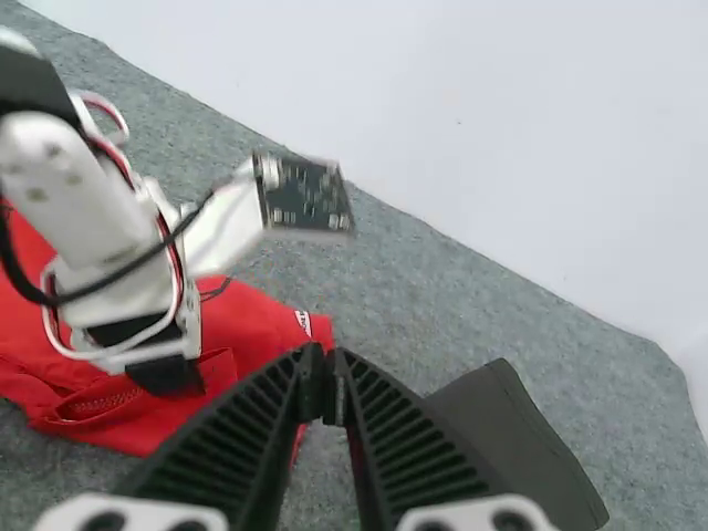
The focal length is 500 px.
**How far from the camera would you say the point at column 34, row 324 is? Use cm.**
31

**How far from the camera would you say the point at column 314, row 459 is? Use cm.**
34

**How far from the camera would you say the point at column 205, row 80 is? Use cm.**
57

**How far from the camera would you say the point at column 688, row 222 is? Use cm.**
57

**How far from the camera would you say the point at column 470, row 114 is? Use cm.**
54

**How far from the camera would you say the point at column 23, row 312 is? Use cm.**
31

**how far is it the point at column 470, row 114 to the point at column 688, row 222
Use cm.**
28

